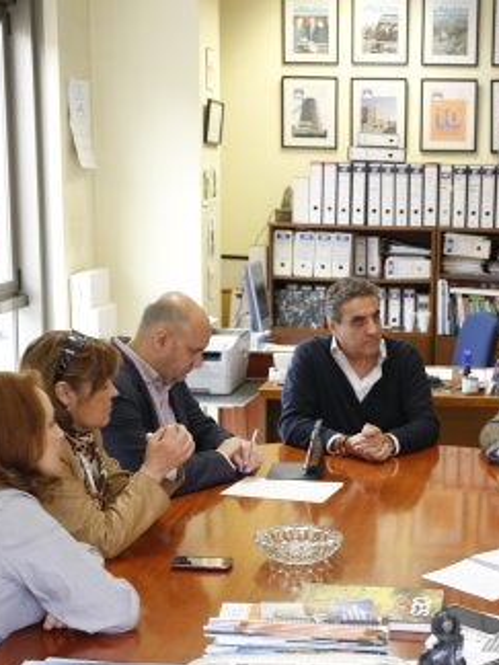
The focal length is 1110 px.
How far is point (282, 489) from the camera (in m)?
3.043
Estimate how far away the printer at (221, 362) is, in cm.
480.5
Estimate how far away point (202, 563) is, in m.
2.383
